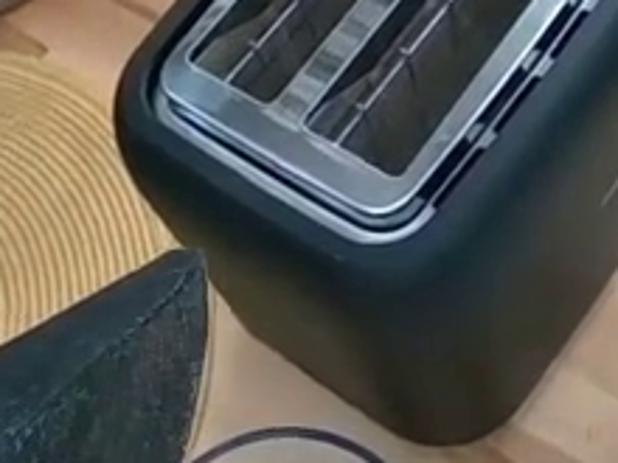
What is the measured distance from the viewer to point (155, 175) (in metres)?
0.289

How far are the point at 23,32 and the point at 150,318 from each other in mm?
500

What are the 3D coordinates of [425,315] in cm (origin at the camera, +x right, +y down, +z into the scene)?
(3.4, 2.3, 26.2)

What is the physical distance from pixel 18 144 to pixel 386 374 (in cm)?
28.9

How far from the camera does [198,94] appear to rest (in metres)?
0.277

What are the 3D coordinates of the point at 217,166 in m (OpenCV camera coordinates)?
(-0.026, -0.019, 0.271)

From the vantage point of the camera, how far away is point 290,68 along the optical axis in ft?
0.989

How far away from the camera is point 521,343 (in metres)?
0.322

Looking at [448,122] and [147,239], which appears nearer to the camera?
[448,122]

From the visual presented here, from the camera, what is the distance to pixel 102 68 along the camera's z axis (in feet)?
1.713

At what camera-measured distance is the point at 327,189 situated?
0.257 m

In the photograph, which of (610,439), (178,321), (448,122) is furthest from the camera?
(610,439)

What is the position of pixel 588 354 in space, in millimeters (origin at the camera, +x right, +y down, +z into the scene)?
(122, 53, 394)

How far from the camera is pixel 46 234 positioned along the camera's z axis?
1.589 ft

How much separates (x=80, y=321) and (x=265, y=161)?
7.01 inches

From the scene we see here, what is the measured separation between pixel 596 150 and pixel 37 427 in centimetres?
24.1

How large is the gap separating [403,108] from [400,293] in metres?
0.055

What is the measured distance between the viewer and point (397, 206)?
0.819ft

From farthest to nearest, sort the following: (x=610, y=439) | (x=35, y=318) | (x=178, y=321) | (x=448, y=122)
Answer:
1. (x=35, y=318)
2. (x=610, y=439)
3. (x=448, y=122)
4. (x=178, y=321)

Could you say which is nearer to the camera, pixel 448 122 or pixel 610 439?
pixel 448 122

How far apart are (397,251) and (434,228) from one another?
1.2 centimetres

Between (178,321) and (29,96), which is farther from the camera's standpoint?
(29,96)

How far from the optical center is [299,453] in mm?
291
